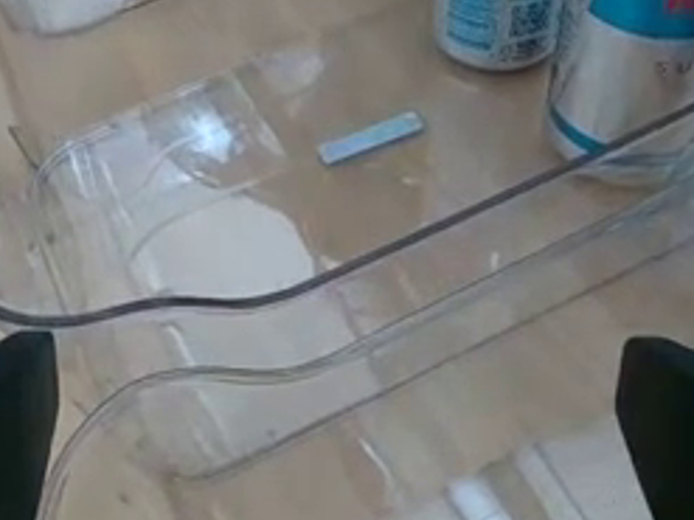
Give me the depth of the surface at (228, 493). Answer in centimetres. 25.9 centimetres
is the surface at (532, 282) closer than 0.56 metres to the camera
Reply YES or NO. YES
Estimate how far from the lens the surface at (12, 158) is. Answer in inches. 13.3 inches
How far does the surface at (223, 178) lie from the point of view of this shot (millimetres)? 326 millimetres
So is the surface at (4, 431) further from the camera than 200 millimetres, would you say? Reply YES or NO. NO
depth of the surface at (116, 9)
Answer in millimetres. 384 millimetres
